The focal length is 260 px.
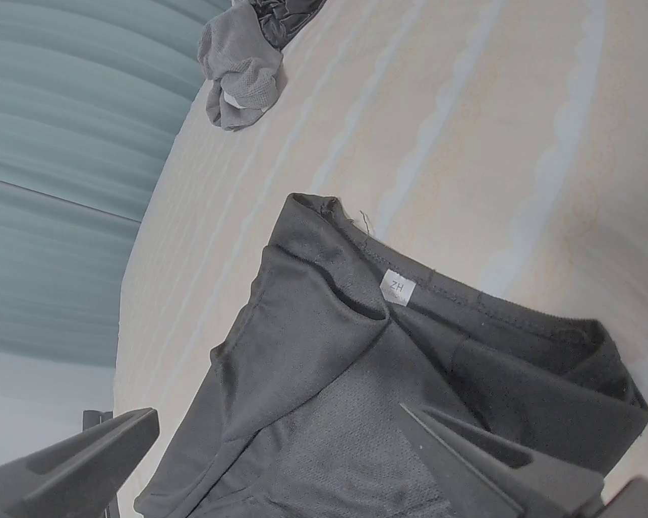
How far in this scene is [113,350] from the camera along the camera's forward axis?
181.9cm

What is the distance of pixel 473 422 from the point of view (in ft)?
0.308

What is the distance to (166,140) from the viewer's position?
119.4cm

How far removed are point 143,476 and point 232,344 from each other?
524mm

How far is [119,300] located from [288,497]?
82.53 inches

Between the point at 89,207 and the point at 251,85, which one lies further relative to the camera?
the point at 89,207

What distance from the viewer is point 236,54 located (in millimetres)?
302

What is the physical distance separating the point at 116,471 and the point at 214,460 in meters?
0.198

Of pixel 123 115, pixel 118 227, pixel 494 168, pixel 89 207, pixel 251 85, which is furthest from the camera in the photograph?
pixel 118 227

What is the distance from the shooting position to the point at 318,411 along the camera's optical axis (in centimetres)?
14.2

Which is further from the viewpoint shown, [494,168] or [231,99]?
[231,99]

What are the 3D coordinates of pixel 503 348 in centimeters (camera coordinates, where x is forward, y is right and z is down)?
(10.0, 7.8, 3.6)

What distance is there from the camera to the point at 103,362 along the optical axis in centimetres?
182.9

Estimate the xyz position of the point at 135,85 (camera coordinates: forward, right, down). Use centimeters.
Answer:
(96.5, -88.9, -90.9)

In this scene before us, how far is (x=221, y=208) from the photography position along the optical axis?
0.350 meters

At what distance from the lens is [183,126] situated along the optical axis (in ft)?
3.143

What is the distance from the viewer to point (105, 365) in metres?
1.878

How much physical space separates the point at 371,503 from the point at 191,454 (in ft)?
0.809

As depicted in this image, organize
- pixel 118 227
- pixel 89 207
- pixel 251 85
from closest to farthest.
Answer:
pixel 251 85
pixel 89 207
pixel 118 227

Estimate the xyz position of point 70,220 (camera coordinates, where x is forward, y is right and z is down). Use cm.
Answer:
(110.1, -148.0, -26.7)

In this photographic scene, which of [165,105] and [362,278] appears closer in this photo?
[362,278]

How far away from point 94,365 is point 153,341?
2467mm

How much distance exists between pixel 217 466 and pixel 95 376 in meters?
2.740
